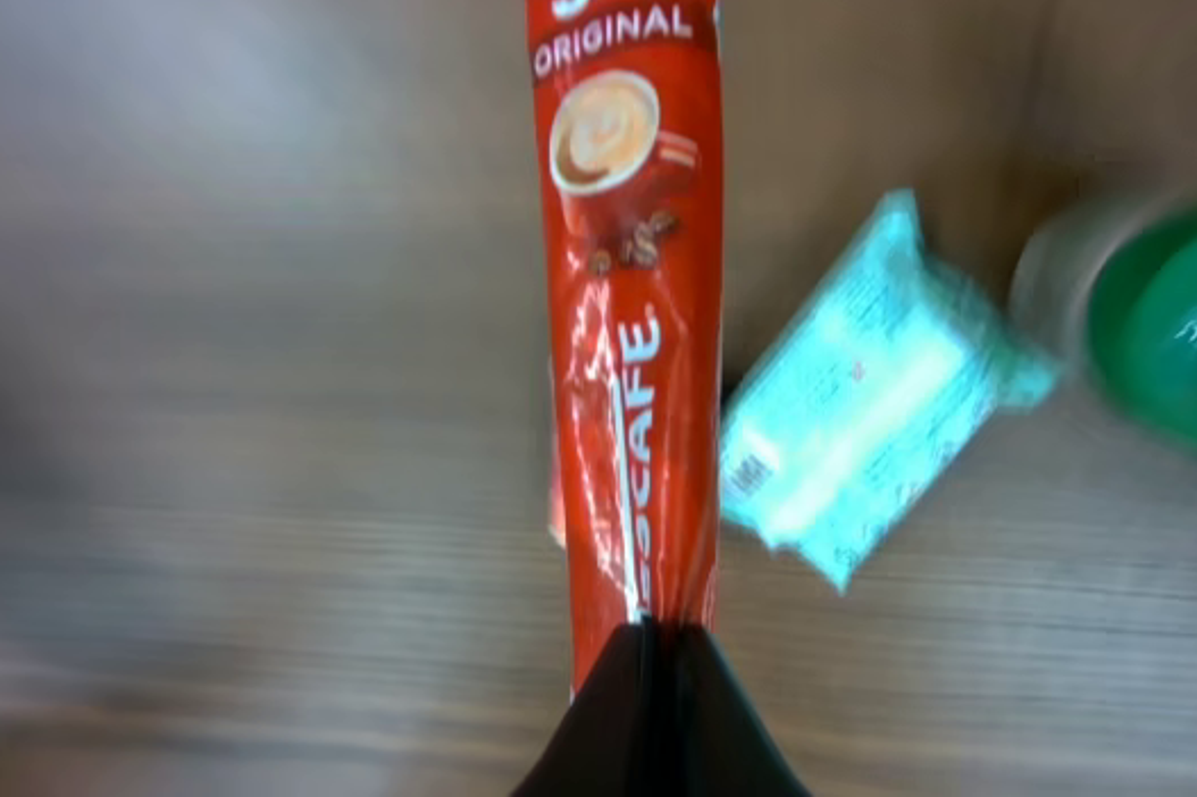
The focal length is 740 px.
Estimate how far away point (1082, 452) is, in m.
0.28
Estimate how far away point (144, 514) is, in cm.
33.0
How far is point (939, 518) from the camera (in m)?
0.30
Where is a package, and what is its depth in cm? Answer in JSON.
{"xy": [868, 396], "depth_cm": 25.3}
